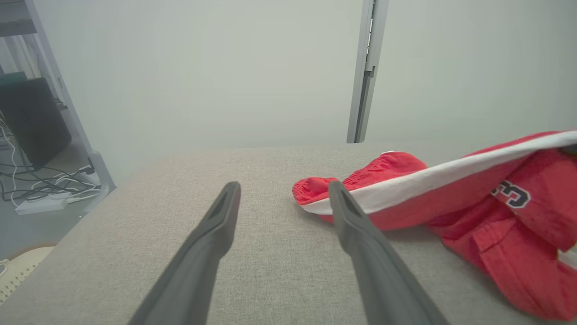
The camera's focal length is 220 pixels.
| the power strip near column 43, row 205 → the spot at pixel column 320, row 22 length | 1300 mm |
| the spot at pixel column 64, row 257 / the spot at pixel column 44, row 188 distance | 1165 mm |
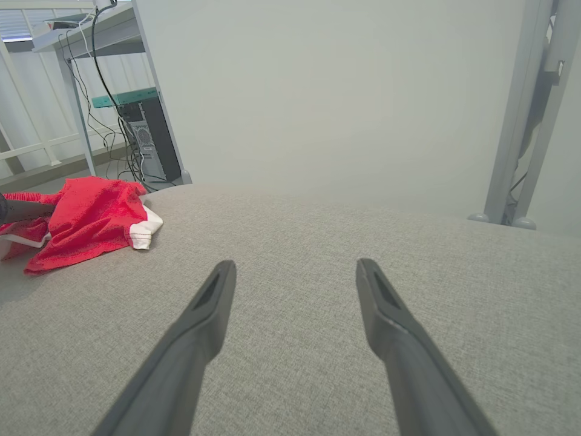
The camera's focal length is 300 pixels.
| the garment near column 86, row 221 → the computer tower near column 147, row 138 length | 1509 mm |
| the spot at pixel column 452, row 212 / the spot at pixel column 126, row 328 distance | 602 mm |
